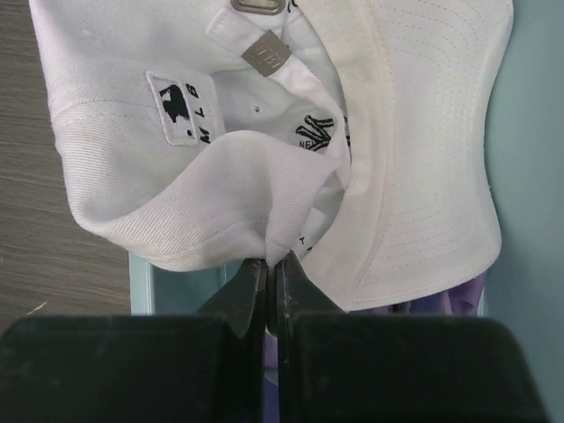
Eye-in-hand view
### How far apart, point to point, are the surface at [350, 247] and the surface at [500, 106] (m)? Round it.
Around 0.12 metres

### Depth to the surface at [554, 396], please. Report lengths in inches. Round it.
Around 7 inches

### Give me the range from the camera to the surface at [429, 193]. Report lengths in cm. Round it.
Around 19 centimetres

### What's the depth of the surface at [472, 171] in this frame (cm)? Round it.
Around 20 centimetres

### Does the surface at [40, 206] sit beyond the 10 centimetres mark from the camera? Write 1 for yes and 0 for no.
1

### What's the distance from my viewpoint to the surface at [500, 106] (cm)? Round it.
Around 20 centimetres

